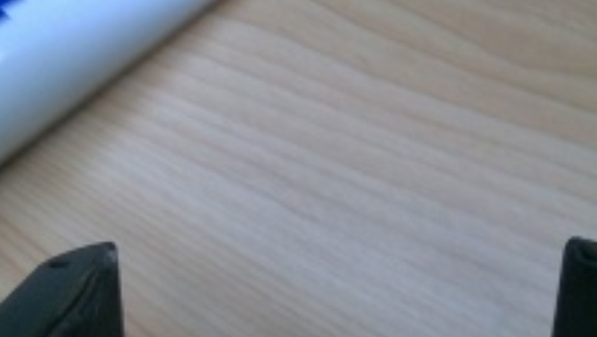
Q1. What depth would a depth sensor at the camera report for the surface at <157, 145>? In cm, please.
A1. approx. 15.6 cm

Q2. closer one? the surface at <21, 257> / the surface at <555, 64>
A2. the surface at <21, 257>

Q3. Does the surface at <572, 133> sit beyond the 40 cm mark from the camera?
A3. nope

